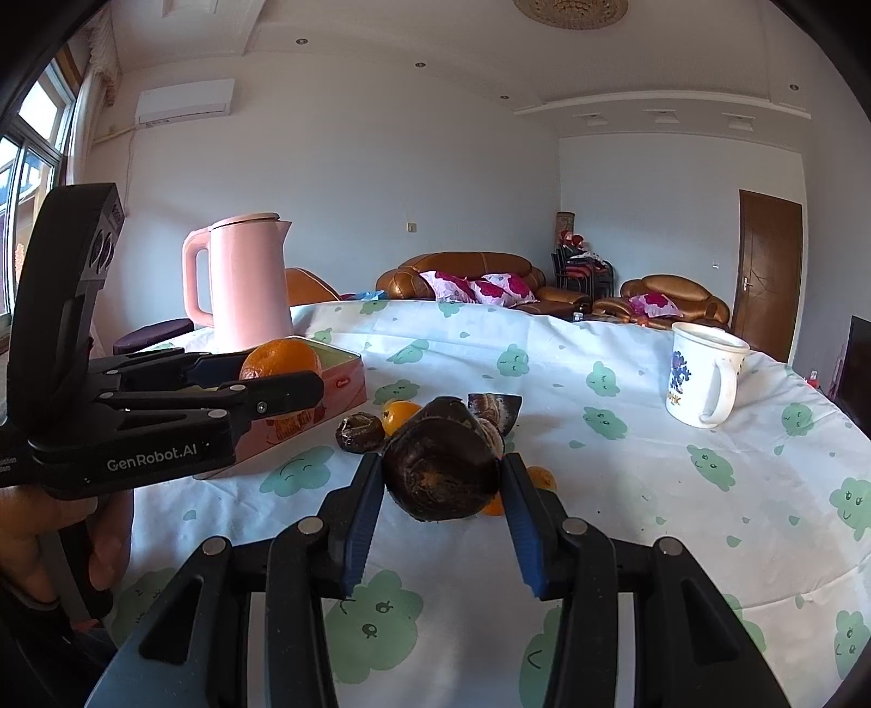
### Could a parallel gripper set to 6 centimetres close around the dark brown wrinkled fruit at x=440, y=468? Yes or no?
yes

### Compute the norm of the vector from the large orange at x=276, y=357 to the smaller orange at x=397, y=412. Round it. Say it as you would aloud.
twelve centimetres

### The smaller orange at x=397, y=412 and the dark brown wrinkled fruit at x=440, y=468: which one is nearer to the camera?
the dark brown wrinkled fruit

